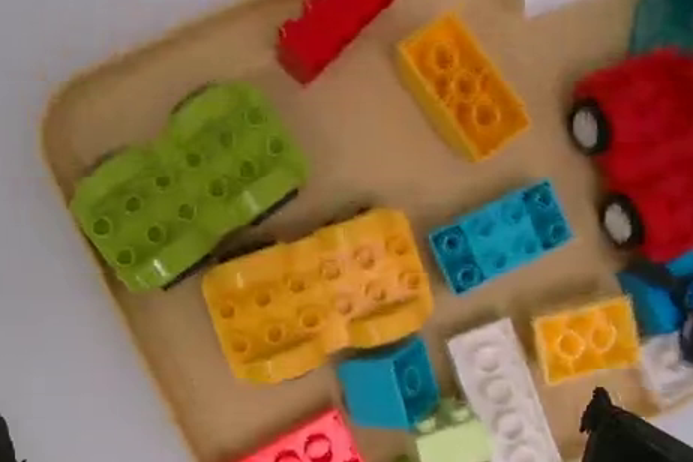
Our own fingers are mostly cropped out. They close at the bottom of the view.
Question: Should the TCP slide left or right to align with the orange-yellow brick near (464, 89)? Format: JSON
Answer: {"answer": "right"}

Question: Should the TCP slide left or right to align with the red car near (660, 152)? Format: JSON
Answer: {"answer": "right"}

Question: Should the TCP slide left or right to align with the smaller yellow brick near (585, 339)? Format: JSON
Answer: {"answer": "right"}

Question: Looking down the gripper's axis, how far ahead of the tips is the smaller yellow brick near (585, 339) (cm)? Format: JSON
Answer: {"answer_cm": 15.0}

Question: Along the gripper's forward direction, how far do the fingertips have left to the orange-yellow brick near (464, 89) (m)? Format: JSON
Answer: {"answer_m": 0.203}

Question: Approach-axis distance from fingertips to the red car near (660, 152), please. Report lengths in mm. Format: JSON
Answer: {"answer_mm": 191}

